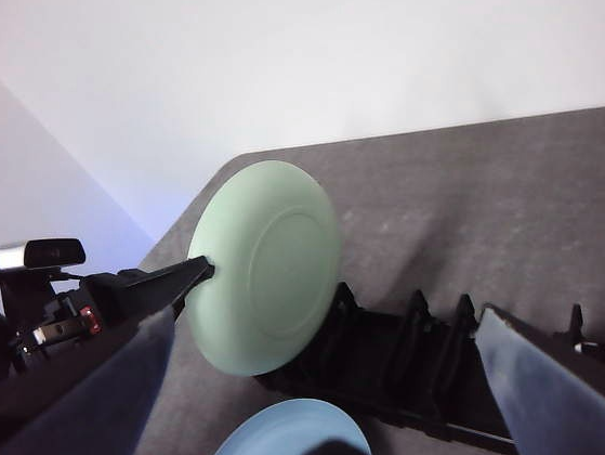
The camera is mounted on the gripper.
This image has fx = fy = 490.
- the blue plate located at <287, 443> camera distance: 52.3 centimetres.
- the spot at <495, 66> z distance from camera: 70.0 centimetres.
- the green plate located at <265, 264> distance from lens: 42.2 centimetres.
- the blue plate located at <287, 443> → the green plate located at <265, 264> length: 22.1 centimetres.
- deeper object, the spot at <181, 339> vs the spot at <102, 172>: The spot at <102, 172>.
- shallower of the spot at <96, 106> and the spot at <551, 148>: The spot at <551, 148>.
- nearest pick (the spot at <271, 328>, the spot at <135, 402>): The spot at <135, 402>.
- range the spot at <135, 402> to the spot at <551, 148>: 67.2 centimetres.
